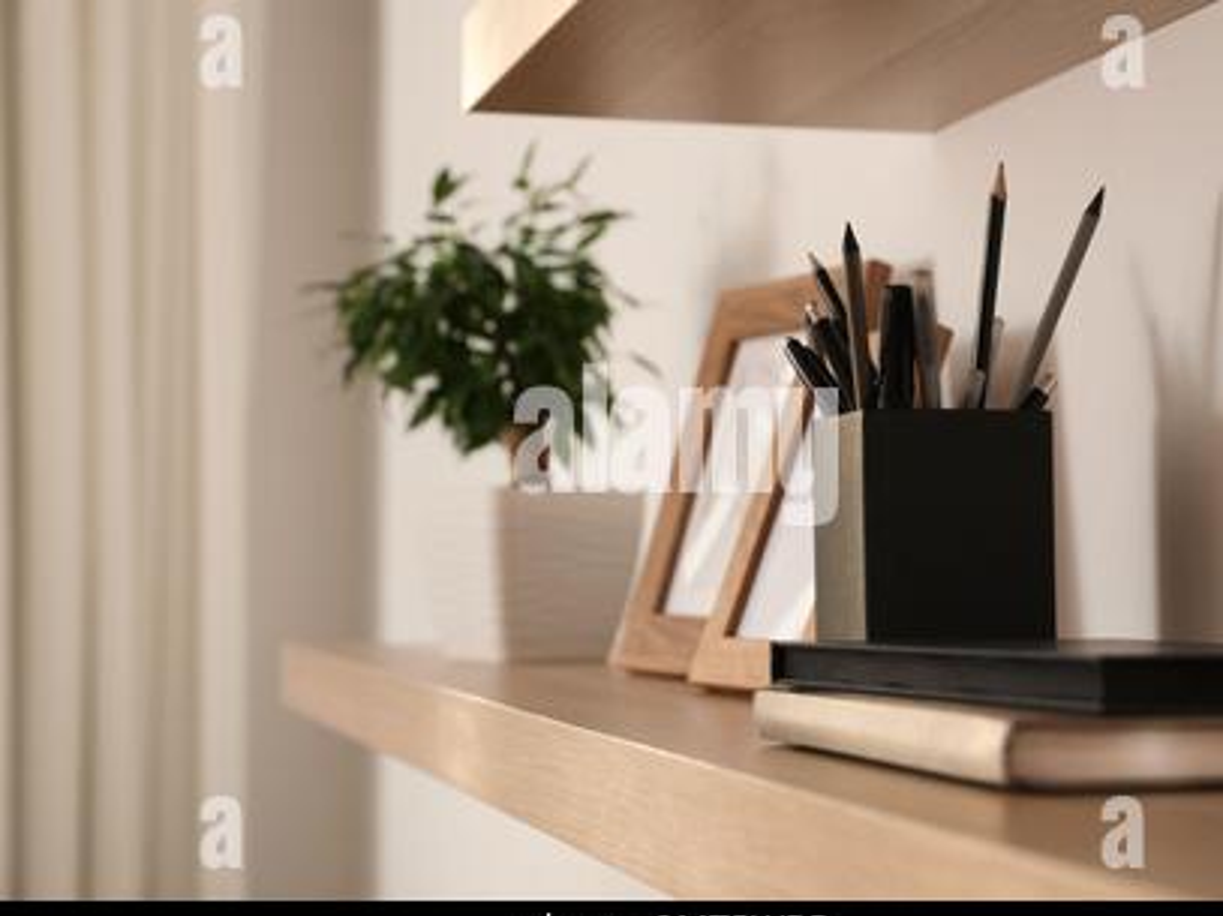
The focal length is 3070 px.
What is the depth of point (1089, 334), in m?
1.28
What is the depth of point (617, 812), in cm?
112.8
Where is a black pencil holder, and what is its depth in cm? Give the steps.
Location: (936, 527)
Endpoints: (815, 530), (1053, 524)
Apparent size = sqrt((1053 - 815)**2 + (530 - 524)**2) = 238 px
Real size ~ 8.9 cm
Distance from the camera = focal length * real size / apparent size = 3070 * 8.9 / 238 = 114.8 cm
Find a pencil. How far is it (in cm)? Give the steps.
Location: (990, 280)
Endpoints: (981, 406), (1002, 163)
Apparent size = sqrt((1002 - 981)**2 + (406 - 163)**2) = 244 px
Real size ~ 9.4 cm
Distance from the camera = focal length * real size / apparent size = 3070 * 9.4 / 244 = 118.3 cm
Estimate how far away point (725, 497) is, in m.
1.50
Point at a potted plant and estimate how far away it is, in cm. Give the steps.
Location: (470, 388)
Endpoints: (464, 178), (554, 653)
Apparent size = sqrt((554 - 464)**2 + (653 - 178)**2) = 483 px
Real size ~ 27.6 cm
Distance from the camera = focal length * real size / apparent size = 3070 * 27.6 / 483 = 175.4 cm
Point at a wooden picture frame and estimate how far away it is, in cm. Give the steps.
Location: (674, 512)
Endpoints: (629, 668), (782, 280)
Apparent size = sqrt((782 - 629)**2 + (668 - 280)**2) = 417 px
Real size ~ 20.7 cm
Distance from the camera = focal length * real size / apparent size = 3070 * 20.7 / 417 = 152.4 cm
